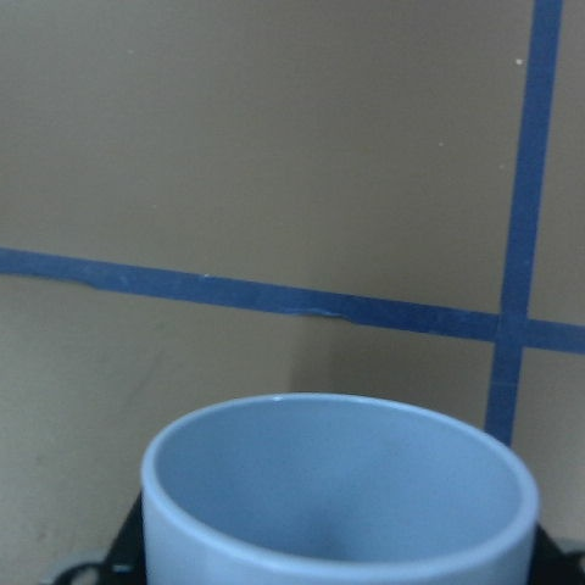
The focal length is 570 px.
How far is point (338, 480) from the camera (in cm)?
14.9
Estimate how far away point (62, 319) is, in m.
0.19
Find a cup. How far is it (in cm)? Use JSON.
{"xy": [282, 488], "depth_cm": 15.0}
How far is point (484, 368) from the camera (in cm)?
19.3
